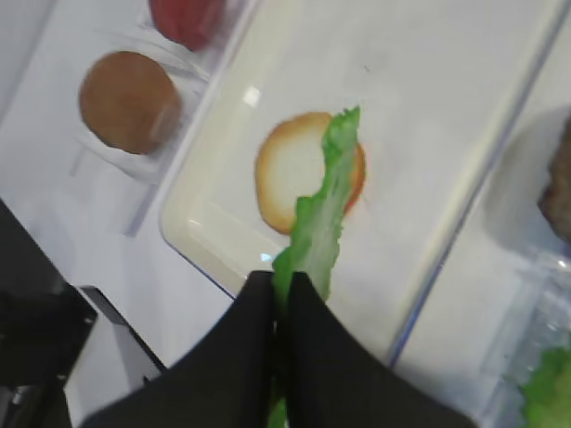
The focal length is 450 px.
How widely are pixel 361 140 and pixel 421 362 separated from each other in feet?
0.52

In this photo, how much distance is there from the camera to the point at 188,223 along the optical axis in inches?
16.93

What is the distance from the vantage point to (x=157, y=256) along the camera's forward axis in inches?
17.83

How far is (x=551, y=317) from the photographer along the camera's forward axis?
246mm

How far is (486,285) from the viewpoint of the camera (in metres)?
0.27

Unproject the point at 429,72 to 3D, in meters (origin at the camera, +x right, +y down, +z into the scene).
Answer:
(0.101, -0.099, 0.317)

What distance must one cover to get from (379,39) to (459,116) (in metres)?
0.10

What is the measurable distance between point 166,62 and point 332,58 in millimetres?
233

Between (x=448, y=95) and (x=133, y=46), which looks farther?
(x=133, y=46)

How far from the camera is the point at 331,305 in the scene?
12.71 inches

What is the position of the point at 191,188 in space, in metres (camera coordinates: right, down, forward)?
(-0.089, -0.024, 0.428)

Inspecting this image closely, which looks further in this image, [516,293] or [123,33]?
[123,33]

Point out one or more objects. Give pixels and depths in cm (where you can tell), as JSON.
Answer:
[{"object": "lettuce", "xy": [324, 202]}, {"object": "cream tray", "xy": [203, 222], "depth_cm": 42.0}, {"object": "dark patty", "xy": [564, 178], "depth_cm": 18.4}]

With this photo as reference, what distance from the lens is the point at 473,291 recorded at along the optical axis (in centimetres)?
27.3

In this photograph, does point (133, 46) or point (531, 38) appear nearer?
point (531, 38)

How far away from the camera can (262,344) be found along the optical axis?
0.269 ft

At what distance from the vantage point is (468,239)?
11.07 inches

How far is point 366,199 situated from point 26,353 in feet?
1.27
